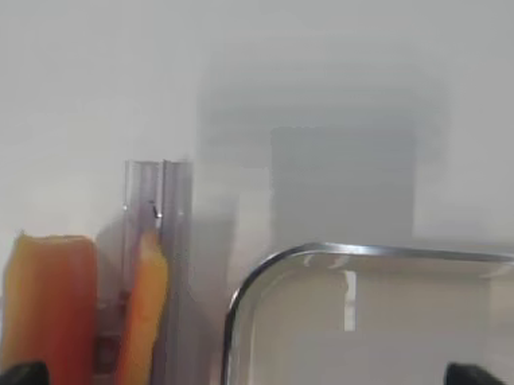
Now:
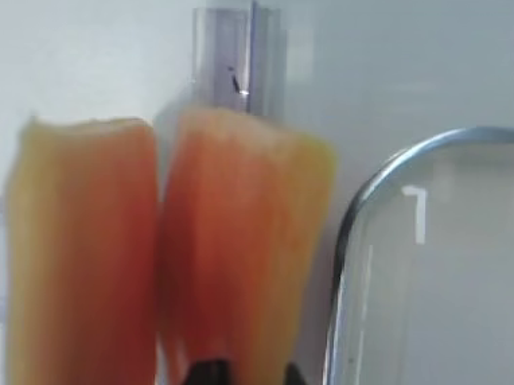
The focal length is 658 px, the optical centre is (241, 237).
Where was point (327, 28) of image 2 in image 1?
[218, 176]
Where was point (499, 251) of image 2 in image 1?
[348, 333]
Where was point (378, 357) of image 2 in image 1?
out of view
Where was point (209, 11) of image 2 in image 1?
[136, 163]
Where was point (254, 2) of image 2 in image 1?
[167, 157]
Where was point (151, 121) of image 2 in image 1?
[94, 237]
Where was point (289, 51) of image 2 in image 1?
[192, 190]
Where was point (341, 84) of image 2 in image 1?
[229, 213]
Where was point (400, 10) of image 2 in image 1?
[267, 164]
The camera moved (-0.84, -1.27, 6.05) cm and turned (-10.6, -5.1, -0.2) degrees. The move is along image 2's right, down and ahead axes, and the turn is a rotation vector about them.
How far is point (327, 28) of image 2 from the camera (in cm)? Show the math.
In image 1: (218, 176)
Lens distortion: small
Corrected for the turn = (218, 176) rotated by (10.6, 5.1, 0.2) degrees = (277, 49)
Parallax in x = 277 − 327 = -50 px
Pixels from centre = 277 − 241 = 36 px
Depth = (focal length × move right − pixels from centre × move ahead) / parallax = (658 × (-0.84) − 36 × 6.05) / (-50) = (-552.72 − 217.8) / (-50) = -770.52 / (-50) = 15.4 cm
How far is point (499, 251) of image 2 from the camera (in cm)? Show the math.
In image 1: (348, 333)
Lens distortion: small
Corrected for the turn = (348, 333) rotated by (10.6, 5.1, 0.2) degrees = (408, 212)
Parallax in x = 408 − 499 = -91 px
Pixels from centre = 408 − 241 = 167 px
Depth = (focal length × move right − pixels from centre × move ahead) / parallax = (658 × (-0.84) − 167 × 6.05) / (-91) = (-552.72 − 1010.35) / (-91) = -1563.07 / (-91) = 17.2 cm
